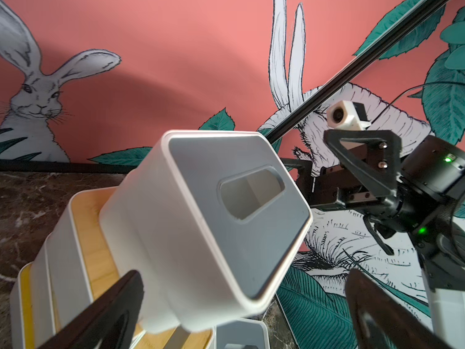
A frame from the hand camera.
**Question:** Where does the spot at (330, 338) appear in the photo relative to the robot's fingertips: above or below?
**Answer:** below

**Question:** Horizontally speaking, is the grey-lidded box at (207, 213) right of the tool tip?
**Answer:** no

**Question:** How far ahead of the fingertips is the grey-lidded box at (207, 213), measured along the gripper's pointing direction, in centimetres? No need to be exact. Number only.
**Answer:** 4

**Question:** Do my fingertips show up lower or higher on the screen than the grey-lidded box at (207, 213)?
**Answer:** lower

